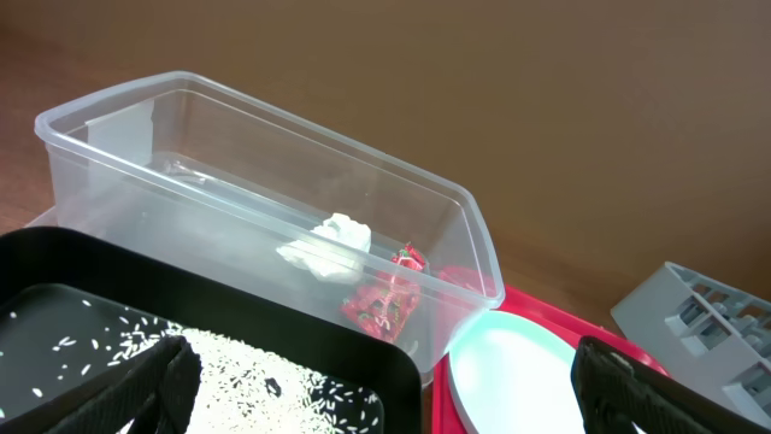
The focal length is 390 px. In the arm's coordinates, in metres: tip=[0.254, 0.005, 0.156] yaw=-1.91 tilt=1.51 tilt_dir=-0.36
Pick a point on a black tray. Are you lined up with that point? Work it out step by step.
Black tray: pixel (63, 269)
Going straight down, the gripper lands: below the image
Offset right in the image ≈ -0.163 m
Offset up in the image ≈ 0.135 m
Image right, in the arm's axes = (cos(yaw), sin(yaw)) = (cos(-1.91), sin(-1.91)) = (-0.333, -0.943)
Image up, in the arm's axes = (-sin(yaw), cos(yaw)) = (0.943, -0.333)
Move = offset right * image right + offset up * image up = -0.163 * (-0.333, -0.943) + 0.135 * (0.943, -0.333) = (0.182, 0.109) m
New position = tip + move = (0.254, 0.005) + (0.182, 0.109) = (0.436, 0.114) m
Distance to move = sqrt(0.182^2 + 0.109^2) = 0.212 m
Lined up (within 0.02 m)? 0.212 >= 0.02, so no
